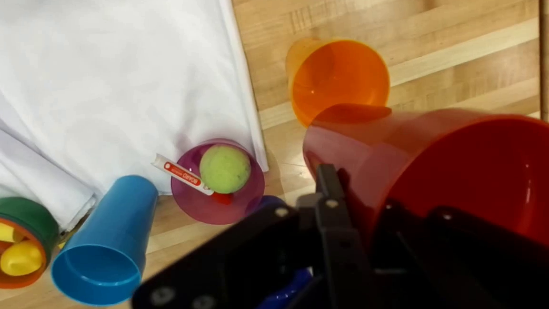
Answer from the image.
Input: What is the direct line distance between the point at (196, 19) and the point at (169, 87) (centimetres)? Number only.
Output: 8.9
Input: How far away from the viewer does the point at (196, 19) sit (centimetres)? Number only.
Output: 40.6
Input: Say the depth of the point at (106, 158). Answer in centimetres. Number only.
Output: 46.7
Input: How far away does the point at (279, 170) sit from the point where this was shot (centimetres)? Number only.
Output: 50.1
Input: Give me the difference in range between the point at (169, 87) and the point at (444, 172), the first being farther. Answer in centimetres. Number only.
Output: 24.9
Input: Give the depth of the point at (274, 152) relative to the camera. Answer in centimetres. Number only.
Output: 48.8
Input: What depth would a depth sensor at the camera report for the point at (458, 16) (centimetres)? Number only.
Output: 43.5
